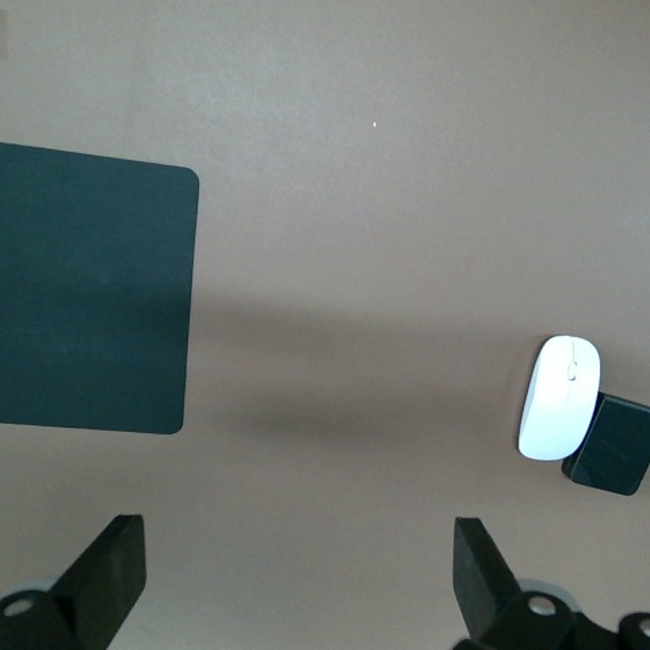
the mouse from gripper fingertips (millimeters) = 340
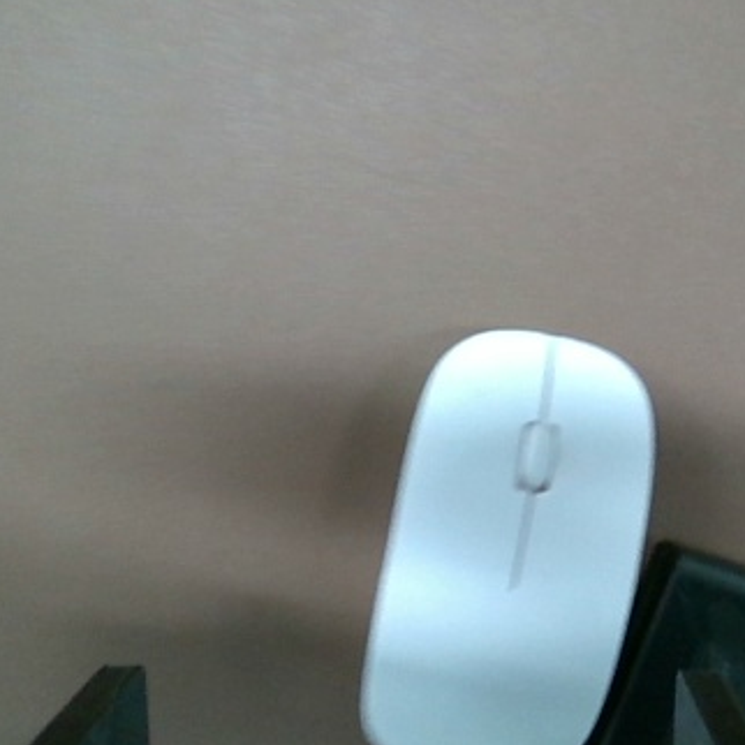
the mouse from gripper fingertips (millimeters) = 50
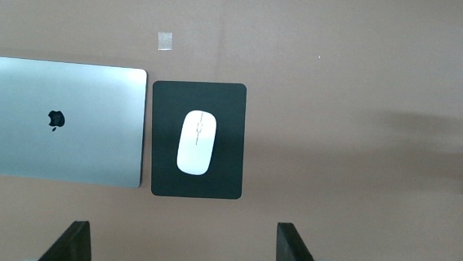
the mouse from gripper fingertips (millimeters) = 383
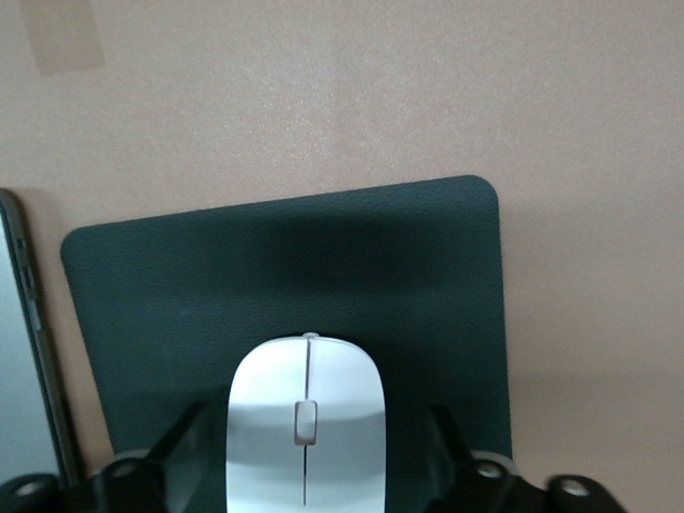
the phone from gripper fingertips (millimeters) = 107
